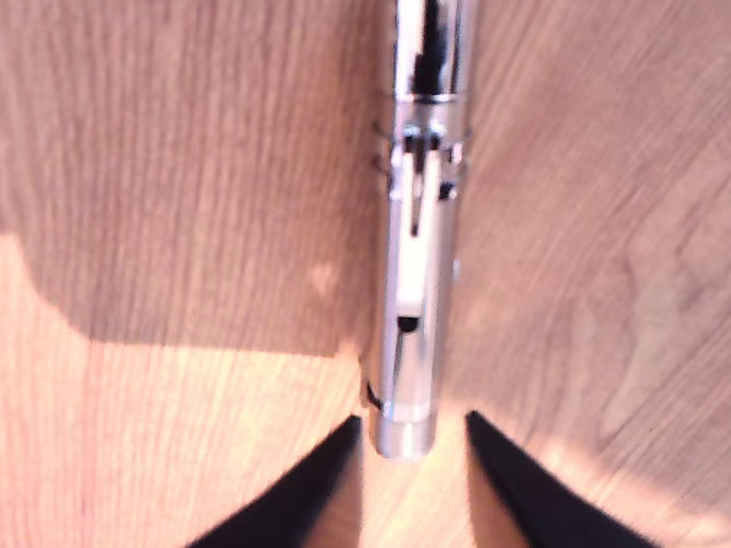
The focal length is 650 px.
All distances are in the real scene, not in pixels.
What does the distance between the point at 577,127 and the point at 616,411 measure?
0.08 metres

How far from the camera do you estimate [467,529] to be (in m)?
0.20

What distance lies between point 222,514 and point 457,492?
72 mm

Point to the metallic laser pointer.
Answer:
(417, 212)

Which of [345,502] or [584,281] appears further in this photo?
[584,281]

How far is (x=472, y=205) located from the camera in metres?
0.14

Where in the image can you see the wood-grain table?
(137, 153)

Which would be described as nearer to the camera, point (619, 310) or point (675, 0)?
point (675, 0)

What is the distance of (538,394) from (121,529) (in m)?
0.14

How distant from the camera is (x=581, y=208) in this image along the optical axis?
0.14 meters

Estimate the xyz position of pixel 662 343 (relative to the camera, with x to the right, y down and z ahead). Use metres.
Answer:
(0.072, 0.017, 0.155)

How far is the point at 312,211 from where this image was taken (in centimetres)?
14.0

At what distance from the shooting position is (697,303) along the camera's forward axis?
14.8 centimetres

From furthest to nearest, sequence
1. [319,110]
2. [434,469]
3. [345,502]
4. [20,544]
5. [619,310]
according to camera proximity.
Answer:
[20,544]
[434,469]
[619,310]
[319,110]
[345,502]

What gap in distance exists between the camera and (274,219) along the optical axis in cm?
14.1

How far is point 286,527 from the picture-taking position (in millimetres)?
87

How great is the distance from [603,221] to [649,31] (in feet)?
0.13

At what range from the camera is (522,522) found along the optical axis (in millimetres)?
86

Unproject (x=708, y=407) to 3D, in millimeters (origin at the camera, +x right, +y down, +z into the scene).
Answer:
(89, 35, 164)
